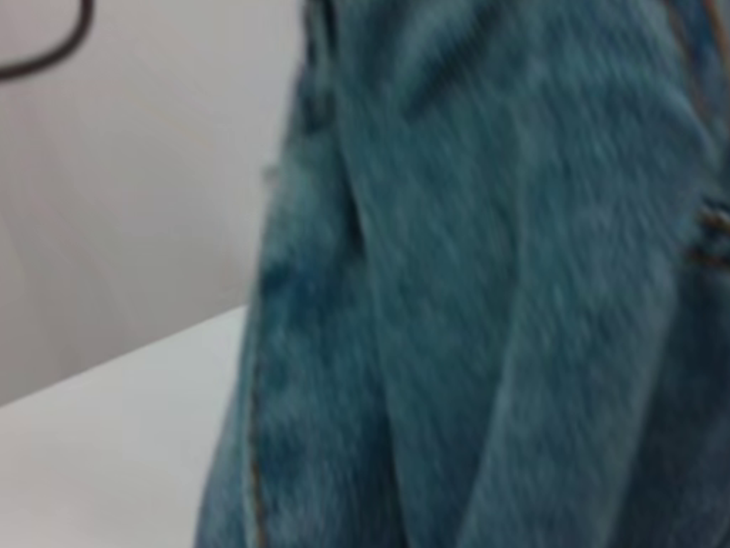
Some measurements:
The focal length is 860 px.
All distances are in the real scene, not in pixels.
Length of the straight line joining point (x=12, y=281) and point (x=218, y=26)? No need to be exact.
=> 42 in
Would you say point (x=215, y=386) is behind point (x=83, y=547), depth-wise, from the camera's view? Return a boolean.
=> true
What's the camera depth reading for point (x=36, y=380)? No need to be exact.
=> 64 in
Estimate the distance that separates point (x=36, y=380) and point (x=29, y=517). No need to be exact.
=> 47 in
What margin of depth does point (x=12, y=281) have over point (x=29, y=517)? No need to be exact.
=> 40 in
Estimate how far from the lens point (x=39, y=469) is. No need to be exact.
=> 22 in
